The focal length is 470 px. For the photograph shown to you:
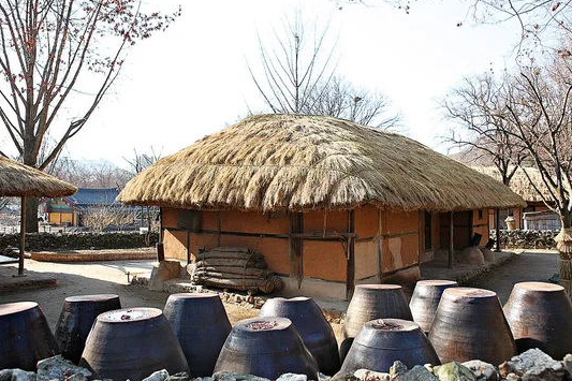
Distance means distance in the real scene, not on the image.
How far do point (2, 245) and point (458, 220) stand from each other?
13235mm

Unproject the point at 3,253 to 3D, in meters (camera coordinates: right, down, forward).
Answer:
(-8.21, 1.84, 13.56)

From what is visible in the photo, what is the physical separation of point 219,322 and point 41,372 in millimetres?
1313

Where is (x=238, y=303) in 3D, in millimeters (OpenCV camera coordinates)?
(-780, 1861, 7721)

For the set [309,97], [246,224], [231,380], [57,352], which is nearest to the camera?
[231,380]

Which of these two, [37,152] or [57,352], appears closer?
[57,352]

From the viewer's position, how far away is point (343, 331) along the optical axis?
4.17 meters

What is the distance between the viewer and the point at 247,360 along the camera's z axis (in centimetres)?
294

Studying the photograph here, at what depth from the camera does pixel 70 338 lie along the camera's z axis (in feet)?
11.5

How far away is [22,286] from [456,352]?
27.8 ft

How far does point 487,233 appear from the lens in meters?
14.5

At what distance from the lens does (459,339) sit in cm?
349

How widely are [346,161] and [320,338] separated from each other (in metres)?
3.83

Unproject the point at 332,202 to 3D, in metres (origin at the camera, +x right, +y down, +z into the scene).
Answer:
(0.65, 0.16, 6.53)

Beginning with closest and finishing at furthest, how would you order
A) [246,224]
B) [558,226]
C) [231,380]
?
[231,380] < [246,224] < [558,226]

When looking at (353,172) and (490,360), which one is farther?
(353,172)

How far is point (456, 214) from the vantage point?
1264 centimetres

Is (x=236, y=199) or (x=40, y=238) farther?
(x=40, y=238)

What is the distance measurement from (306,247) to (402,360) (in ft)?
15.1

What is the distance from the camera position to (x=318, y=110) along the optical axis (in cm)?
2536

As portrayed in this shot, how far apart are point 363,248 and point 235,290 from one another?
2.30 m

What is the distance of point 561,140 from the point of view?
37.6ft

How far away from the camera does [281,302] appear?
3873mm
